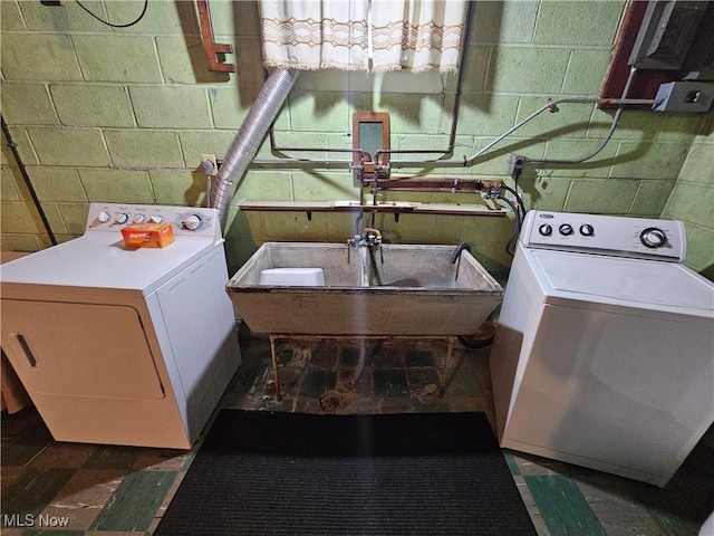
Q1. Tell me the distance between the camera and the sink leg at pixel (275, 366). Use a full sentence.
A1. The estimated depth of the sink leg at pixel (275, 366) from the camera is 171 centimeters.

Q2. What's the 3D distance the point at (570, 380) to the sink leg at pixel (275, 366)? Use a full sentence.
A2. The direct distance between the point at (570, 380) and the sink leg at pixel (275, 366) works out to 129 centimeters.

Q3. In this image, which is closer: the orange box on dryer at pixel (147, 235) or the point at (117, 182)? Use a full sentence.
A3. Of the orange box on dryer at pixel (147, 235) and the point at (117, 182), the shallower in depth is the orange box on dryer at pixel (147, 235).

Q4. Work out how much farther the point at (464, 105) lies from the camera than the point at (570, 380) does. Use a full sentence.
A4. Subtracting the depth of the point at (570, 380) from that of the point at (464, 105) gives 38 centimeters.

Q5. What's the length of the vector from the orange box on dryer at pixel (147, 235) to the point at (74, 459)? Use a full sentence.
A5. The straight-line distance between the orange box on dryer at pixel (147, 235) and the point at (74, 459) is 103 centimeters.

Q6. camera to the point at (74, 459) distance pls
Use a full sentence.
A6. From the viewpoint of this photo, the point at (74, 459) is 152 centimeters away.

Q7. How far are the point at (117, 182) and the point at (464, 105) from each other? Use a full sentence.
A7. A string stretched from the point at (117, 182) to the point at (464, 105) would measure 187 centimeters.

